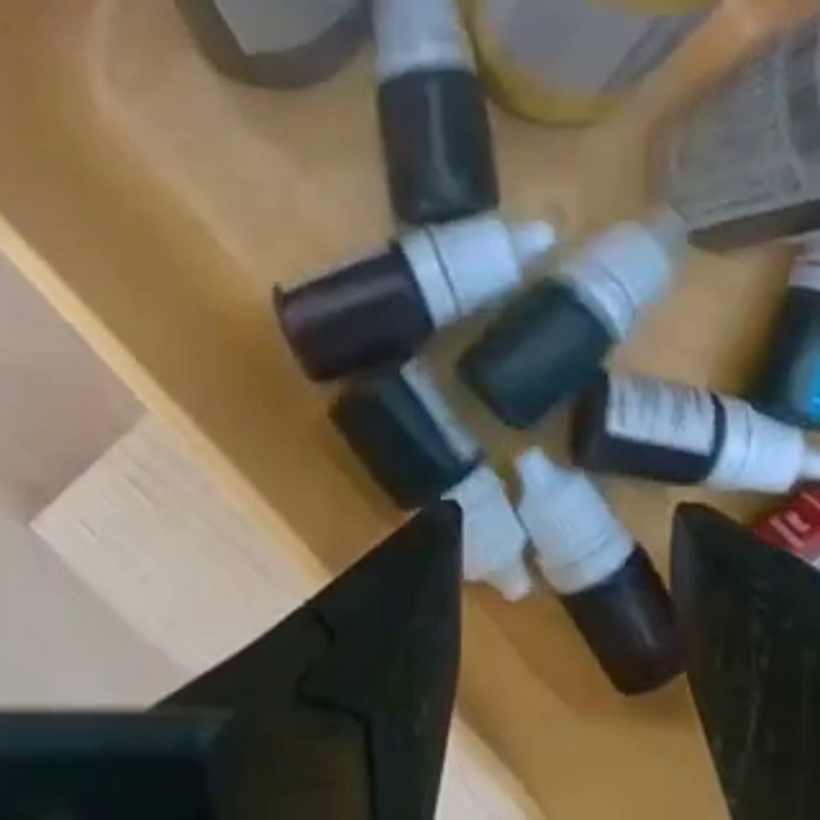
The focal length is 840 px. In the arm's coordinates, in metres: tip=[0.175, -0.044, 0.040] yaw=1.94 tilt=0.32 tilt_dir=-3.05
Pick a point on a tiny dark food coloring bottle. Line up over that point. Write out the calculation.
Tiny dark food coloring bottle: at (659, 431)
Spot straight below the gripper: (542, 485)
Error right in the image ~ 0.020 m
Error up in the image ~ 0.010 m
Image right, in the arm's axes = (cos(yaw), sin(yaw)) = (cos(1.94), sin(1.94)) = (-0.361, 0.933)
Image up, in the arm's axes = (-sin(yaw), cos(yaw)) = (-0.933, -0.361)
Move = error right * image right + error up * image up = 0.020 * (-0.361, 0.933) + 0.010 * (-0.933, -0.361) = (-0.017, 0.015) m
Goal = tip + move = (0.175, -0.044) + (-0.017, 0.015) = (0.158, -0.029) m
Distance to move = sqrt((-0.017)**2 + 0.015**2) = 0.023 m
Lined up to begin with (within 0.02 m)? 0.023 >= 0.02, so no
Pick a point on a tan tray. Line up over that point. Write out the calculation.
Tan tray: at (170, 188)
Spot straight below the gripper: (542, 485)
Error right in the image ~ -0.066 m
Error up in the image ~ 0.053 m
Image right, in the arm's axes = (cos(yaw), sin(yaw)) = (cos(1.94), sin(1.94)) = (-0.361, 0.933)
Image up, in the arm's axes = (-sin(yaw), cos(yaw)) = (-0.933, -0.361)
Move = error right * image right + error up * image up = -0.066 * (-0.361, 0.933) + 0.053 * (-0.933, -0.361) = (-0.026, -0.081) m
Goal = tip + move = (0.175, -0.044) + (-0.026, -0.081) = (0.149, -0.125) m
Distance to move = sqrt((-0.026)**2 + (-0.081)**2) = 0.085 m
Lined up to begin with (within 0.02 m)? 0.085 >= 0.02, so no
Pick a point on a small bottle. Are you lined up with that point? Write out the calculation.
Small bottle: at (362, 316)
Spot straight below the gripper: (542, 485)
Error right in the image ~ -0.031 m
Error up in the image ~ 0.029 m
Image right, in the arm's axes = (cos(yaw), sin(yaw)) = (cos(1.94), sin(1.94)) = (-0.361, 0.933)
Image up, in the arm's axes = (-sin(yaw), cos(yaw)) = (-0.933, -0.361)
Move = error right * image right + error up * image up = -0.031 * (-0.361, 0.933) + 0.029 * (-0.933, -0.361) = (-0.016, -0.039) m
Goal = tip + move = (0.175, -0.044) + (-0.016, -0.039) = (0.159, -0.083) m
Distance to move = sqrt((-0.016)**2 + (-0.039)**2) = 0.042 m
Lined up (within 0.02 m)? 0.042 >= 0.02, so no
